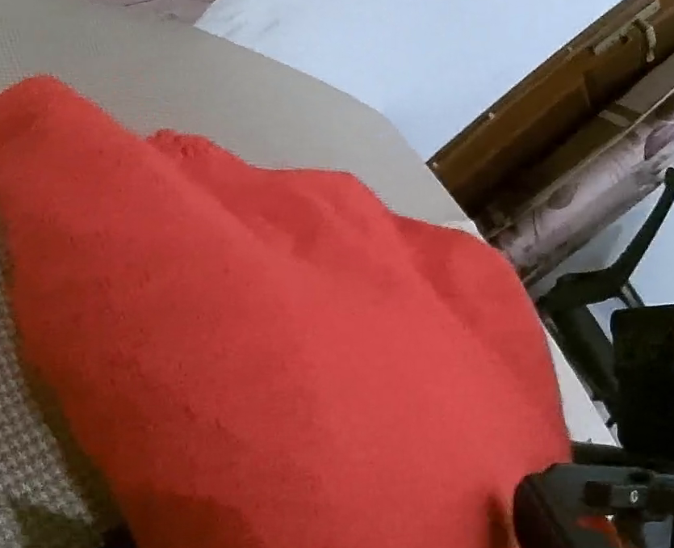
The range from the camera to pixel <655, 141> is 945 millimetres.
Of pixel <601, 185> and pixel <282, 50>, the camera is farther from pixel <601, 185>.
The range from the camera to pixel <7, 415> is 94 millimetres.
From the viewpoint of this photo, pixel <286, 533> is 79 millimetres away.
Pixel <123, 457> sits 83 millimetres from the camera.
Measured from the camera, pixel <140, 284> is 92 millimetres away.
